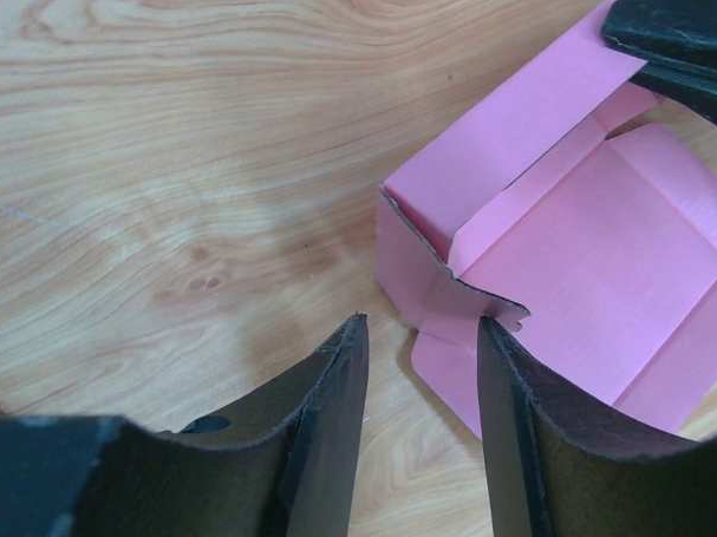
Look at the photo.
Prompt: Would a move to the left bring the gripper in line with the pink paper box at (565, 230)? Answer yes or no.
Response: No

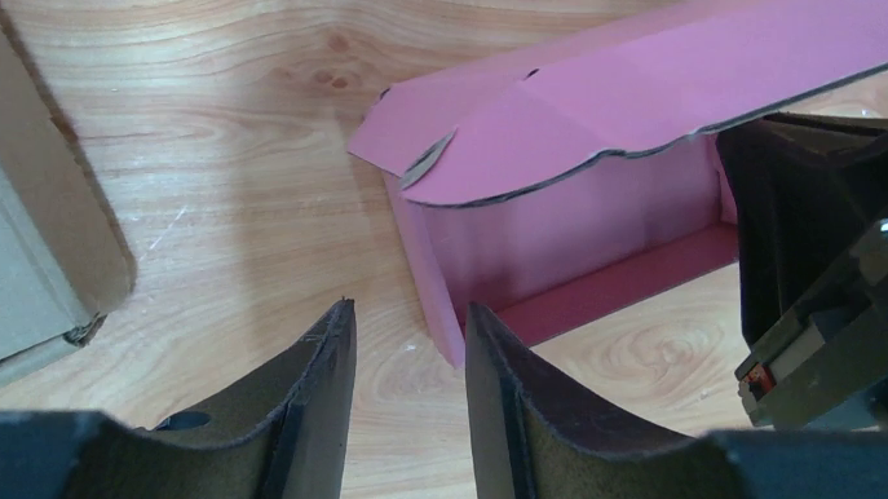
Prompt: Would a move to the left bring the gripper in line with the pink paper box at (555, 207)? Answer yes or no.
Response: No

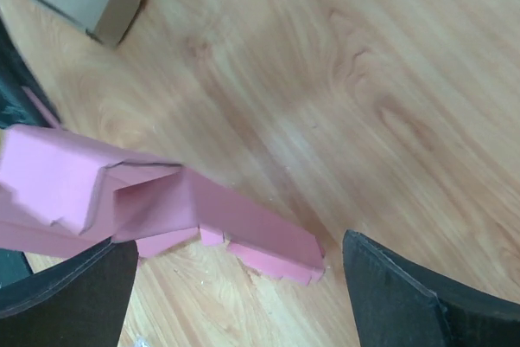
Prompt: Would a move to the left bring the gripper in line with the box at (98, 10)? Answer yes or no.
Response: Yes

